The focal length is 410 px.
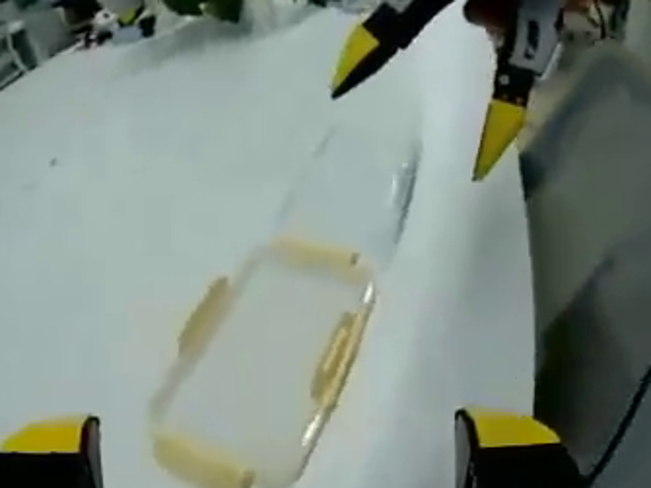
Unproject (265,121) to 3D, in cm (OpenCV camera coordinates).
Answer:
(-7.5, -15.7, 50.8)

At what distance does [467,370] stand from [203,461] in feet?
0.589

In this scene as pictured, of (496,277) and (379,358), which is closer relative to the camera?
(379,358)

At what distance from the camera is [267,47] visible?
0.732 metres

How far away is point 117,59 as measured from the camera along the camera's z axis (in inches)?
31.52

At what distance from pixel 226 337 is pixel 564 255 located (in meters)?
0.303

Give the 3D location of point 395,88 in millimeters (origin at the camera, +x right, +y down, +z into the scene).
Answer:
(106, -224, 565)

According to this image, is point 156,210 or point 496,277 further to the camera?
point 156,210

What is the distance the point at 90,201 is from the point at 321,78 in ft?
1.258

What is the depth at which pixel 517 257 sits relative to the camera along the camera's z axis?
328 mm

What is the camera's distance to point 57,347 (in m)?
0.273

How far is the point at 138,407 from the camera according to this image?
0.795 feet

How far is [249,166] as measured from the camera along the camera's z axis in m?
0.437

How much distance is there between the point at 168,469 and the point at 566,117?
1.566 feet

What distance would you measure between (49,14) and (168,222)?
2.421 metres

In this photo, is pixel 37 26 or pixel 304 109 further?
pixel 37 26

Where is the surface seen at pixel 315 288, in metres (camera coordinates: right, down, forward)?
(-0.007, 0.034, 0.313)

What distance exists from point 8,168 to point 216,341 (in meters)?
0.487

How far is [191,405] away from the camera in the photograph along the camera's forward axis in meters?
0.245

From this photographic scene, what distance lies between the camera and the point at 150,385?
0.255 meters

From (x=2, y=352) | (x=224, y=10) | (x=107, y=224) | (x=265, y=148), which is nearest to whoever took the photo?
(x=2, y=352)

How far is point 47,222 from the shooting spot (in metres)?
0.385

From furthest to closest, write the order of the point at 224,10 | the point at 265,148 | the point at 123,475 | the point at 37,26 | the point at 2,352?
the point at 37,26
the point at 224,10
the point at 265,148
the point at 2,352
the point at 123,475
